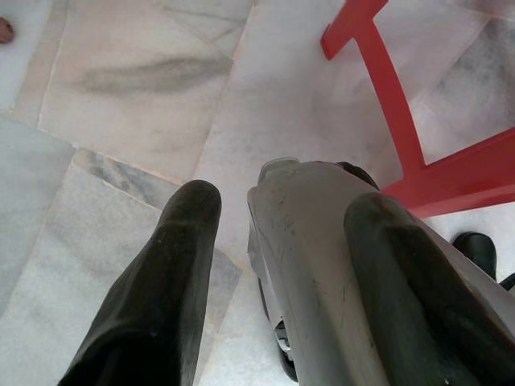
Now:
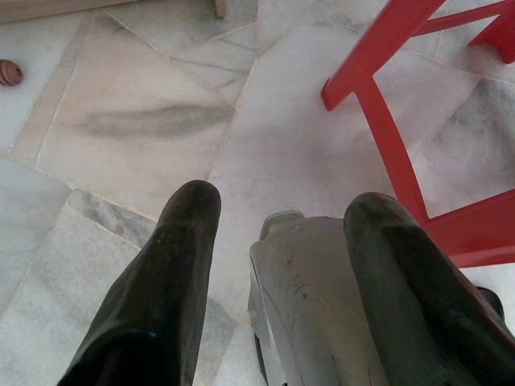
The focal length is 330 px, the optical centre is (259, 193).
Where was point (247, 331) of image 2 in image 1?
[251, 278]
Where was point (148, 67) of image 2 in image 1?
[142, 19]
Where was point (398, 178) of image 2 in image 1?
[397, 126]
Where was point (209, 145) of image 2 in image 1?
[208, 100]
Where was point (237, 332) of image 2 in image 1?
[242, 278]
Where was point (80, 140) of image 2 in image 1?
[80, 98]
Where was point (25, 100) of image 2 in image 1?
[19, 58]
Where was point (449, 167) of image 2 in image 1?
[451, 115]
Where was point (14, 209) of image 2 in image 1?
[23, 169]
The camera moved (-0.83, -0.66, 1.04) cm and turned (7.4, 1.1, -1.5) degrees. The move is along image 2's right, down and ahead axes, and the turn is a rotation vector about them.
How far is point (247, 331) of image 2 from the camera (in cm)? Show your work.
Match in image 1: (251, 278)
Lens distortion: small
Corrected for the turn = (251, 278) rotated by (-7.4, -1.1, 1.5) degrees = (241, 325)
Shift in x = 241 - 247 = -6 px, too small to triangulate
Depth by eye ~ 49.9 cm
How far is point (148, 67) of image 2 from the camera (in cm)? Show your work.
Match in image 1: (142, 19)
Lens distortion: small
Corrected for the turn = (142, 19) rotated by (-7.4, -1.1, 1.5) degrees = (146, 66)
Shift in x = 146 - 148 = -2 px, too small to triangulate
Depth by eye ~ 58.0 cm
